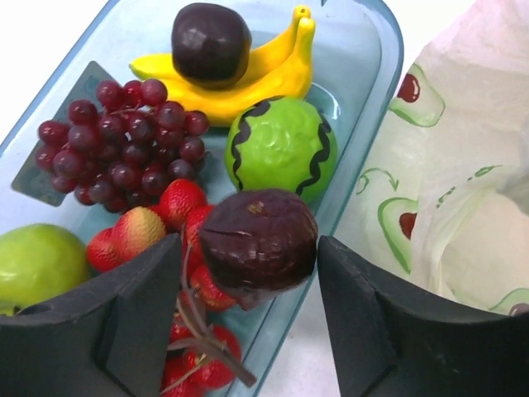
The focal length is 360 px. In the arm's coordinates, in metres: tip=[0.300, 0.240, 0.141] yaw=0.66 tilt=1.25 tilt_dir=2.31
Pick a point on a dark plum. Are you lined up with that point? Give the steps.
Dark plum: at (259, 240)
Where the gripper would land, going straight down: (248, 241)
Error right in the picture ≈ 0.008 m
Error up in the picture ≈ -0.004 m
Picture right, in the arm's axes = (cos(yaw), sin(yaw)) = (cos(0.66), sin(0.66)) = (0.790, 0.613)
Picture up, in the arm's axes = (-sin(yaw), cos(yaw)) = (-0.613, 0.790)
Move = error right × picture right + error up × picture up = 0.008 × (0.790, 0.613) + (-0.004) × (-0.613, 0.790) = (0.009, 0.002) m
Goal = tip + move = (0.300, 0.240) + (0.009, 0.002) = (0.309, 0.242) m
Length of the move = √(0.009² + 0.002²) = 0.009 m
Lined up (within 0.02 m)? 0.009 < 0.02, so yes
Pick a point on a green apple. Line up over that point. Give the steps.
Green apple: at (24, 265)
Where the gripper would land, going straight down: (248, 241)
Error right in the picture ≈ -0.171 m
Error up in the picture ≈ 0.008 m (measured parallel to the ground, though from here the point appears below the landing spot)
Picture right, in the arm's axes = (cos(yaw), sin(yaw)) = (cos(0.66), sin(0.66)) = (0.790, 0.613)
Picture up, in the arm's axes = (-sin(yaw), cos(yaw)) = (-0.613, 0.790)
Move = error right × picture right + error up × picture up = -0.171 × (0.790, 0.613) + 0.008 × (-0.613, 0.790) = (-0.140, -0.099) m
Goal = tip + move = (0.300, 0.240) + (-0.140, -0.099) = (0.160, 0.141) m
Length of the move = √((-0.140)² + (-0.099)²) = 0.171 m
Already lined up (within 0.02 m)? 0.171 ≥ 0.02, so no
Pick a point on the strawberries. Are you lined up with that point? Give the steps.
Strawberries: at (143, 227)
Where the gripper would land, going straight down: (248, 241)
Error right in the picture ≈ -0.088 m
Error up in the picture ≈ 0.032 m
Picture right, in the arm's axes = (cos(yaw), sin(yaw)) = (cos(0.66), sin(0.66)) = (0.790, 0.613)
Picture up, in the arm's axes = (-sin(yaw), cos(yaw)) = (-0.613, 0.790)
Move = error right × picture right + error up × picture up = -0.088 × (0.790, 0.613) + 0.032 × (-0.613, 0.790) = (-0.089, -0.029) m
Goal = tip + move = (0.300, 0.240) + (-0.089, -0.029) = (0.211, 0.211) m
Length of the move = √((-0.089)² + (-0.029)²) = 0.094 m
Lined up (within 0.02 m)? 0.094 ≥ 0.02, so no
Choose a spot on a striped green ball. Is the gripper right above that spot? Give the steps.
Striped green ball: at (280, 145)
Where the gripper would land, going straight down: (248, 241)
Error right in the picture ≈ 0.007 m
Error up in the picture ≈ 0.078 m
Picture right, in the arm's axes = (cos(yaw), sin(yaw)) = (cos(0.66), sin(0.66)) = (0.790, 0.613)
Picture up, in the arm's axes = (-sin(yaw), cos(yaw)) = (-0.613, 0.790)
Move = error right × picture right + error up × picture up = 0.007 × (0.790, 0.613) + 0.078 × (-0.613, 0.790) = (-0.042, 0.066) m
Goal = tip + move = (0.300, 0.240) + (-0.042, 0.066) = (0.258, 0.306) m
Length of the move = √((-0.042)² + 0.066²) = 0.078 m
Lined up (within 0.02 m)? 0.078 ≥ 0.02, so no
